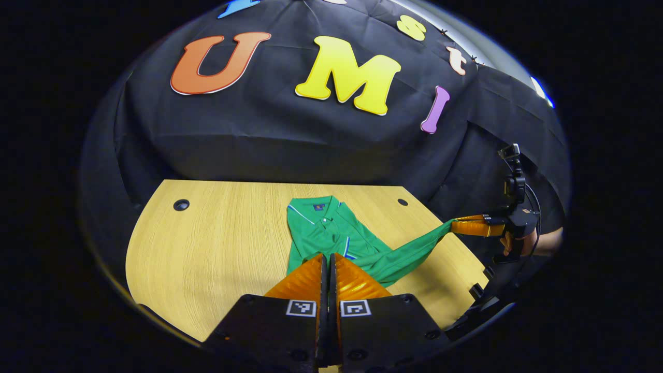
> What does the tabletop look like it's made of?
Light wood or wood laminate
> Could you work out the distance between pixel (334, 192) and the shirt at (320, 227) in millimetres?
They're about 214 mm apart.
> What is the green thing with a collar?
A shirt
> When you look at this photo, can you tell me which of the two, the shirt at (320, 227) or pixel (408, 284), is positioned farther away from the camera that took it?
Looks like the shirt at (320, 227).
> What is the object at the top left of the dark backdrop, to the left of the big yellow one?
It is an orange letter U.
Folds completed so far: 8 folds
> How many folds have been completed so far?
8 folds
